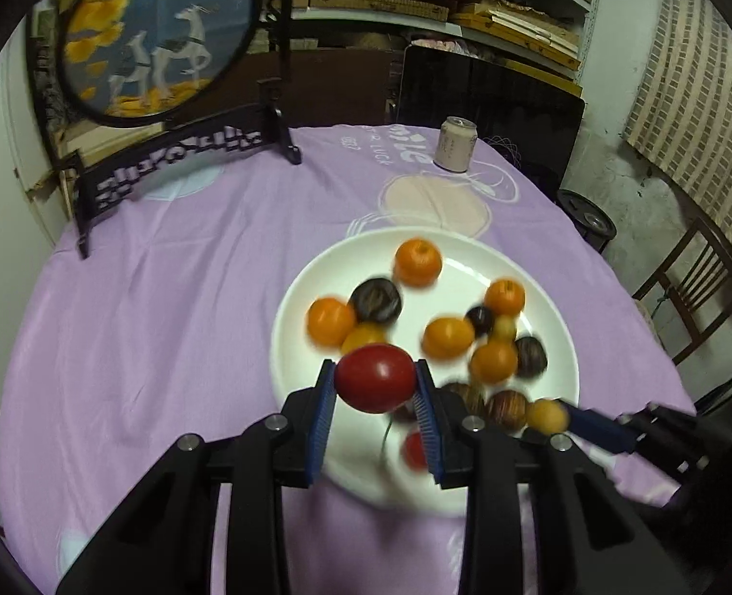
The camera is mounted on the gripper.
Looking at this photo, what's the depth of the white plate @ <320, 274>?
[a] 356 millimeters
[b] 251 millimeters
[b]
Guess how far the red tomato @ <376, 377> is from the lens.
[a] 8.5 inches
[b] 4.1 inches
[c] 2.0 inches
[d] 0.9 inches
[b]
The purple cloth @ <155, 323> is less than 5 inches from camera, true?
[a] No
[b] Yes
[a]
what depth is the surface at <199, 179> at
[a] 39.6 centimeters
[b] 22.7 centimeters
[a]
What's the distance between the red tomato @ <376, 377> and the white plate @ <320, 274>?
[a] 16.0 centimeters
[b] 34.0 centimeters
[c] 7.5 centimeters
[a]
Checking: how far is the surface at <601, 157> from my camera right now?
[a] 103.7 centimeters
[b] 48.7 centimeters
[a]
